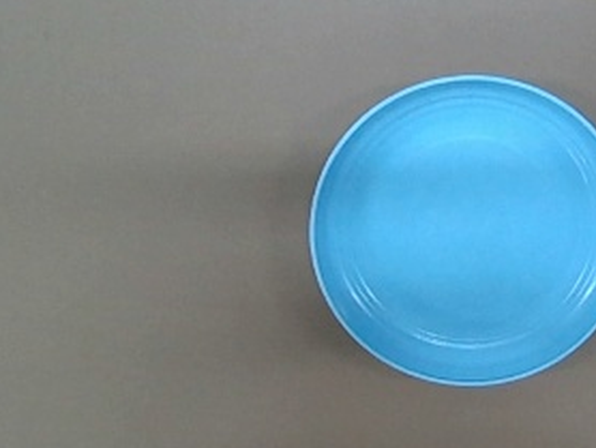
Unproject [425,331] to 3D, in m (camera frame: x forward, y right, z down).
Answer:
(0.536, 0.083, 0.070)

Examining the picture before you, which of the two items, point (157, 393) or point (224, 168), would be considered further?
point (157, 393)

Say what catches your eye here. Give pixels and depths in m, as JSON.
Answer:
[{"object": "round blue plate", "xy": [472, 230], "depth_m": 0.518}]

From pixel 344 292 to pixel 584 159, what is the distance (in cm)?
17.1

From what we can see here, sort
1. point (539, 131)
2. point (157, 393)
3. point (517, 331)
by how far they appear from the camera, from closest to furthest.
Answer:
point (539, 131) < point (517, 331) < point (157, 393)

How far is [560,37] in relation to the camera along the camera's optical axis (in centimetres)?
48.3

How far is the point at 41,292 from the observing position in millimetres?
581

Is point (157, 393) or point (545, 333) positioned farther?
point (157, 393)

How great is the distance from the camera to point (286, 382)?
22.44 inches

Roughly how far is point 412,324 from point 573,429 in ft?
0.444

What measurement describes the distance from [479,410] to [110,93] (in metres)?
0.314

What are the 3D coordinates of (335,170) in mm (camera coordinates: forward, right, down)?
(510, 24, -33)

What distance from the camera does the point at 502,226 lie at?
514mm

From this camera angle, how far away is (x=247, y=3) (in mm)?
510

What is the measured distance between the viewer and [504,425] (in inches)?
21.78

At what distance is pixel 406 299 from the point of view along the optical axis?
53.4 cm

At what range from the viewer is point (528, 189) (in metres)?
0.505

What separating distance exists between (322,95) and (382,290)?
12.9 centimetres
